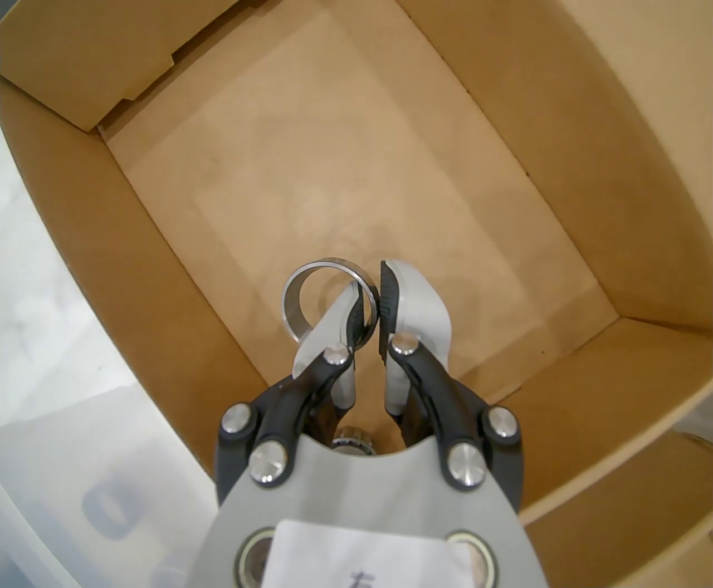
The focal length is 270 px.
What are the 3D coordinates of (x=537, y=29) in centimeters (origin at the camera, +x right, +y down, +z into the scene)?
(6.7, -10.1, 10.1)

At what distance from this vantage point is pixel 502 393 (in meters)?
0.161

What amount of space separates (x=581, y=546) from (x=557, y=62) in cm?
23.3

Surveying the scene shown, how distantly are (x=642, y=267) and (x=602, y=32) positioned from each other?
0.102 m

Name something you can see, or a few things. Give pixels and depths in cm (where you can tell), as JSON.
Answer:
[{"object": "white label", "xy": [357, 557], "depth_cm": 4.3}, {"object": "metal ring", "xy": [289, 310]}]

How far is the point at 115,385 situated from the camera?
0.178 metres

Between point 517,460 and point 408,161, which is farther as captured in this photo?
point 408,161

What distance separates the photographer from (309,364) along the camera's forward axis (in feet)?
0.274

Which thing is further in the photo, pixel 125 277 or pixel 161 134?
pixel 161 134

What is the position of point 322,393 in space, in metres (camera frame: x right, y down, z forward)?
(-0.013, 0.034, 0.078)

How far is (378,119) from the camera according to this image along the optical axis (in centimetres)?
15.6

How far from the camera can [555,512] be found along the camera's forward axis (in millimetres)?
150

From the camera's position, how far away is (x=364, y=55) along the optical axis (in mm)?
154

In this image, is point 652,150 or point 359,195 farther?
point 359,195

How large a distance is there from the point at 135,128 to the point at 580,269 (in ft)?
0.972

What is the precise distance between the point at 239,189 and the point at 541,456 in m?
0.214

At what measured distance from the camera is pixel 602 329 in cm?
15.5

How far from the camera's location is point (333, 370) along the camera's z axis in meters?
0.082
